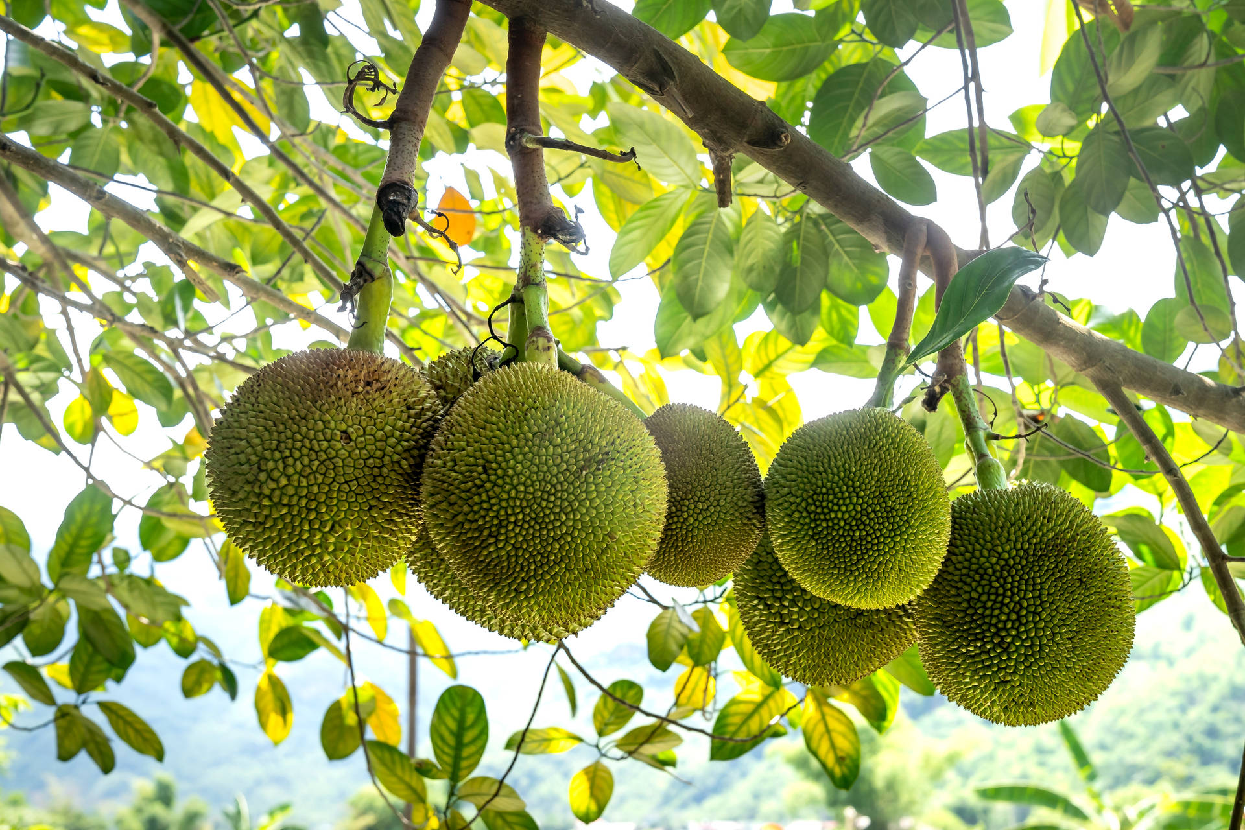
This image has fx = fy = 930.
How big is the broad green leaf at (975,296) along its longest side? Round it.

~6 inches.

Tell me the width of the jackfruit at (543,495) in the real world. Round it.

~8 inches.

Measured side to side, is the fruit stem at (373,289) larger than 2 inches?

No.

